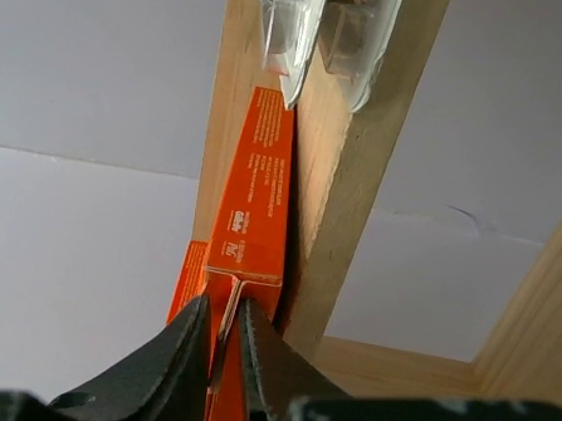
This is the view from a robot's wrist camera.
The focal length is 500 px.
which is deeper the spot at pixel 273,265 or the spot at pixel 449,146
Answer in a sentence.
Between the spot at pixel 273,265 and the spot at pixel 449,146, the object deeper in the scene is the spot at pixel 449,146.
How far from the camera would you say the spot at pixel 450,101 is, in centimetres? Answer in a sentence.
The picture puts the spot at pixel 450,101 at a depth of 51.5 cm.
dist the spot at pixel 409,353 to the spot at pixel 289,220, in centimetres? Answer in a sentence.
Between the spot at pixel 409,353 and the spot at pixel 289,220, the distance is 29.7 cm.
what depth is the spot at pixel 409,353 at
In centimetres, please. Answer in a sentence.
From the lens, the spot at pixel 409,353 is about 44.6 cm away.
please estimate depth for the spot at pixel 370,245
In centimetres, please. Answer in a sentence.
The distance between the lens and the spot at pixel 370,245 is 63.1 cm.
Ranking the spot at pixel 289,220 and the spot at pixel 477,27 by distance from the camera, which comes out farther? Answer in a sentence.
Seen from the camera, of the spot at pixel 289,220 and the spot at pixel 477,27 the further one is the spot at pixel 477,27.
How far is the spot at pixel 450,101 to the spot at pixel 477,27, in centimetres? Answer in a sentence.
The vector from the spot at pixel 450,101 to the spot at pixel 477,27 has a length of 8.4 cm.
